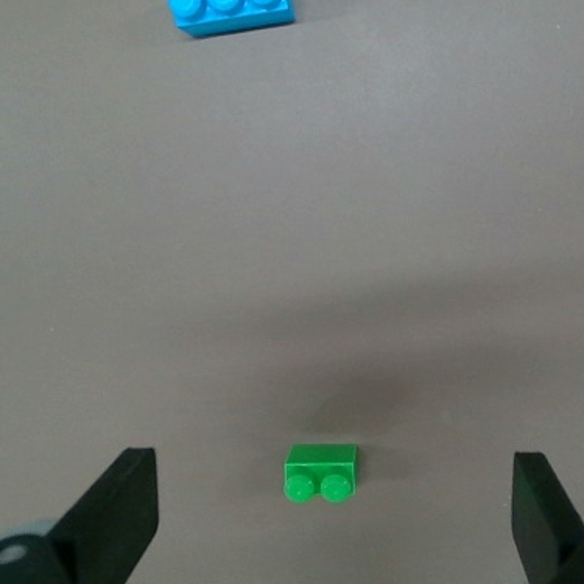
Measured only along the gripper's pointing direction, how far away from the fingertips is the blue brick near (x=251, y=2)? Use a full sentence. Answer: The forward distance from the fingertips along the gripper's pointing direction to the blue brick near (x=251, y=2) is 33.9 cm.
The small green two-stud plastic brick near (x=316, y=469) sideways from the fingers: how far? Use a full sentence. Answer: The lateral shift required before the jaws line up with the small green two-stud plastic brick near (x=316, y=469) is 4.2 cm left.
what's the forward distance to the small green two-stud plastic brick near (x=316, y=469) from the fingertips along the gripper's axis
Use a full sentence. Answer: Counting only the direction the gripper points, the small green two-stud plastic brick near (x=316, y=469) is ahead of the jaw tips by 35.5 cm.
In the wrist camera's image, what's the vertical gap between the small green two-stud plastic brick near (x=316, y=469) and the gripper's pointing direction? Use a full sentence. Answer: The up/down offset of the small green two-stud plastic brick near (x=316, y=469) from the tool axis, in the gripper's frame, is 17.7 cm down.
